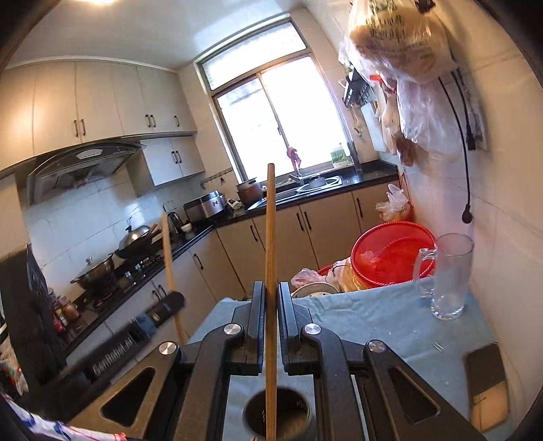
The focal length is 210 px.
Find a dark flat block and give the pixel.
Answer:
[487,380]

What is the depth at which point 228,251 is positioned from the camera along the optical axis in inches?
68.01

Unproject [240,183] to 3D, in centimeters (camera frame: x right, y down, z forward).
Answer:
(-27.3, -51.9, 205.4)

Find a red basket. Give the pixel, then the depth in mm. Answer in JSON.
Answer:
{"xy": [394, 254], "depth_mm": 748}

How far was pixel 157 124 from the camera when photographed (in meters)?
1.416

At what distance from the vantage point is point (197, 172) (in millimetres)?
1988

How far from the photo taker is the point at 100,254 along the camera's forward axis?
3.829 ft

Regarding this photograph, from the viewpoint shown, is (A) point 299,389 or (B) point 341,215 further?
(B) point 341,215

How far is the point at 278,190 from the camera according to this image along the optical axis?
1.915 m

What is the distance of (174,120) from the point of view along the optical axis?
162.7cm

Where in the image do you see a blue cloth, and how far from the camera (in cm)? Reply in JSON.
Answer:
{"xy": [384, 322], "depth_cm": 34.6}

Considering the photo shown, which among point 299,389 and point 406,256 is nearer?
point 299,389

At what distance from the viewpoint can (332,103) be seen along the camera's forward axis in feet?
4.987

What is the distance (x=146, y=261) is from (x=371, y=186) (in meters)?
1.547

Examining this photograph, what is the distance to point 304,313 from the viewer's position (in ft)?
0.301

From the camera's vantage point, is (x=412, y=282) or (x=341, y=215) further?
(x=341, y=215)

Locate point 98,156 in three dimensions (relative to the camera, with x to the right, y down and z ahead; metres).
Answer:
(-1.005, -0.465, 0.868)

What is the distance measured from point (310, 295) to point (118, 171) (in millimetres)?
1761

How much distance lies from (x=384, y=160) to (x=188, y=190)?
6.553 feet

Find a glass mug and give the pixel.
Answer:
[448, 275]

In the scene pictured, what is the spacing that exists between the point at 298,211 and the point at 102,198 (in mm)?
1520
